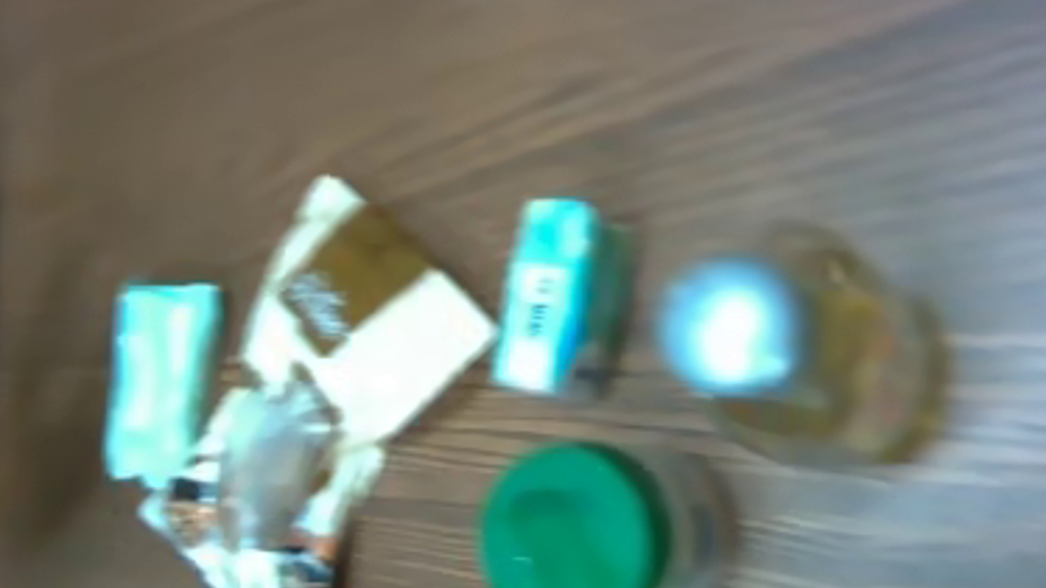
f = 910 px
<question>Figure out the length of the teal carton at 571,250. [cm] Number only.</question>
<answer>7.4</answer>
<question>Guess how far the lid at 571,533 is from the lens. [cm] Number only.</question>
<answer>30.2</answer>
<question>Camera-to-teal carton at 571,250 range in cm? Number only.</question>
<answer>34.8</answer>
